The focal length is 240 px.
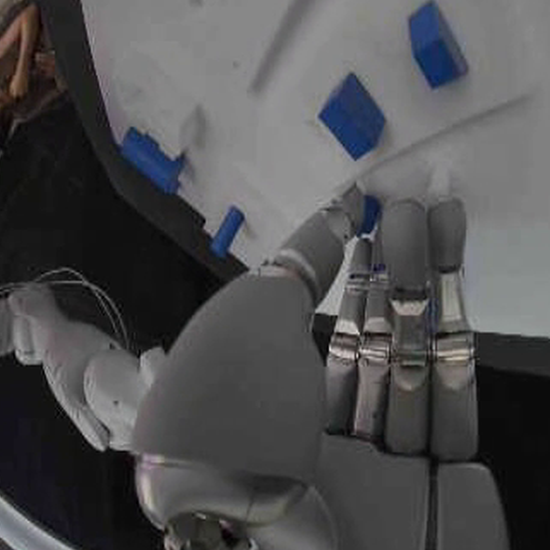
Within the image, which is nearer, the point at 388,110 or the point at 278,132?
the point at 388,110

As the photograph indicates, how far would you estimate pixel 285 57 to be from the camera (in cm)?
9.0

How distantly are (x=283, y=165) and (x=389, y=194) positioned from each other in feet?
0.229

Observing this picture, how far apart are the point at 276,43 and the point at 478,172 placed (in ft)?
0.321

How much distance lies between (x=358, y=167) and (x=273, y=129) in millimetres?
53

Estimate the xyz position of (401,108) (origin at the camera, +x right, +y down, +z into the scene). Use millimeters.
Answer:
(47, -52, 72)

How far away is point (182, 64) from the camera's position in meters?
0.120

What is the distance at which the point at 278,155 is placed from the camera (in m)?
0.143

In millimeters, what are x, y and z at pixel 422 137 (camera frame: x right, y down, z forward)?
(57, -46, 75)

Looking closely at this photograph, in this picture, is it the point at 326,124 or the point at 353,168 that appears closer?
the point at 326,124

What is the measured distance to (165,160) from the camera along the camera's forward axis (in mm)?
202

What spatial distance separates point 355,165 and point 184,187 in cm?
23.5

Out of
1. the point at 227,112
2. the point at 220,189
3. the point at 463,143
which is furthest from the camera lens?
the point at 220,189

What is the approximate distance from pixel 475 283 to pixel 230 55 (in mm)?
185

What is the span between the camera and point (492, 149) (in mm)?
62

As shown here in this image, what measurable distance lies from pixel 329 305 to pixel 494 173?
26.6cm

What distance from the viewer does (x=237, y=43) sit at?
89mm

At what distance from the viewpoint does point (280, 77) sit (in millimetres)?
99

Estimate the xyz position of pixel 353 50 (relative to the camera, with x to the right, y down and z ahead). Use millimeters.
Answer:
(26, -66, 67)

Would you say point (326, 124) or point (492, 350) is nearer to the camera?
point (326, 124)

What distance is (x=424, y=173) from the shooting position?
9.3cm

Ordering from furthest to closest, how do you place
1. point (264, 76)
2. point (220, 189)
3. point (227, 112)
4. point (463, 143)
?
point (220, 189), point (227, 112), point (264, 76), point (463, 143)

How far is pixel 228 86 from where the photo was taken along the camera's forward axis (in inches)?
4.69
